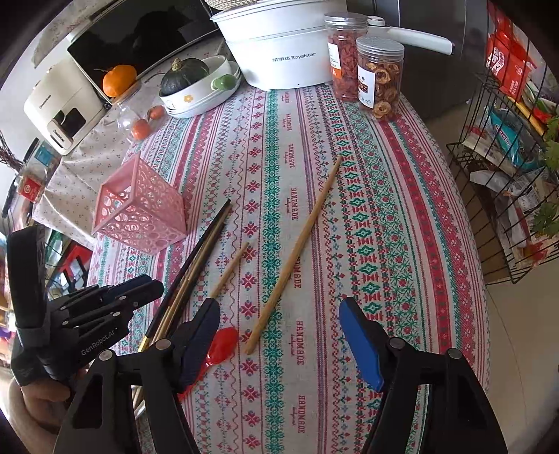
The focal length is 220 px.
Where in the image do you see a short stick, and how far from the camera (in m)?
(231, 269), 0.218 m

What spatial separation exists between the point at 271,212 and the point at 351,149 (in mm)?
129

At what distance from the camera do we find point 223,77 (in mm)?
256

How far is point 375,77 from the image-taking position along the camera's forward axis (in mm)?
178

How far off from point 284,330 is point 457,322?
6.56 inches

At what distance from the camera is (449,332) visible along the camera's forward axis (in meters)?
0.140

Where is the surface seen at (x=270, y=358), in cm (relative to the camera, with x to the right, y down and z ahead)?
(-1.0, 10.4, 18.0)

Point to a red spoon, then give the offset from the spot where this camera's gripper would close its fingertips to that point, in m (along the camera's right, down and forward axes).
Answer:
[218,346], offset (-0.061, 0.061, 0.057)

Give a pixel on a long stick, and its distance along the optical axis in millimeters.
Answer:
[297, 251], 207 millimeters

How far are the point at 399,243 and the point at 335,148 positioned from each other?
0.139 metres

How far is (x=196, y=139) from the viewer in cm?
31.6

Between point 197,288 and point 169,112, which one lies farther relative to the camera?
point 169,112

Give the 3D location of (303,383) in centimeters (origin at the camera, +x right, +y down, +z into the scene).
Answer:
(2.0, 12.3, 16.4)

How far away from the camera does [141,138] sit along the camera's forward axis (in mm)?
369

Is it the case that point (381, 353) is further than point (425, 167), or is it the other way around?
point (425, 167)

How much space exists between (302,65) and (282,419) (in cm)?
44.6

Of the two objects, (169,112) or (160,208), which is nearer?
(160,208)

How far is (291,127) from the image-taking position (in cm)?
27.4

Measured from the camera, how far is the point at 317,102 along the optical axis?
280mm

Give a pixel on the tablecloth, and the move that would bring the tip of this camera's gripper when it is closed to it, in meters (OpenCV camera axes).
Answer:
(384, 210), offset (0.106, -0.073, 0.072)

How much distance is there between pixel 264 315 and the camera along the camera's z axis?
0.627 ft
